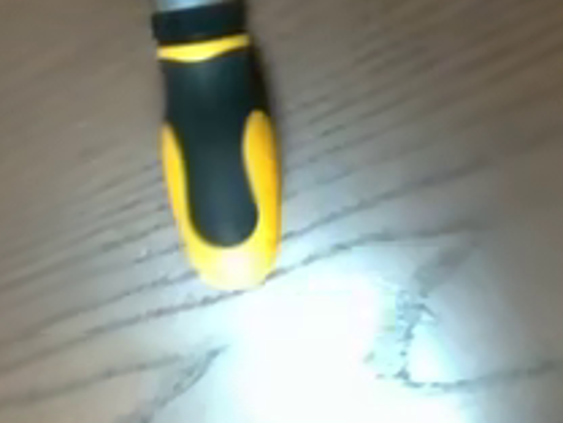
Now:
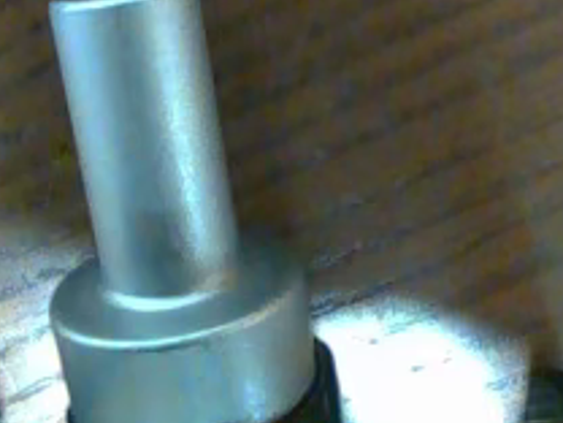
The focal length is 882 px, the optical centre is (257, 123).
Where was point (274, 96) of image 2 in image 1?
out of view
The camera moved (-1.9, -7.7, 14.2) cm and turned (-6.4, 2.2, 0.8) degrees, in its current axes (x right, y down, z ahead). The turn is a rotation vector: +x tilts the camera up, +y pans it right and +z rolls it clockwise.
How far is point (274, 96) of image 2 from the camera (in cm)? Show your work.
Match in image 1: out of view, so can't triangulate
Estimated depth ≈ 8.2 cm
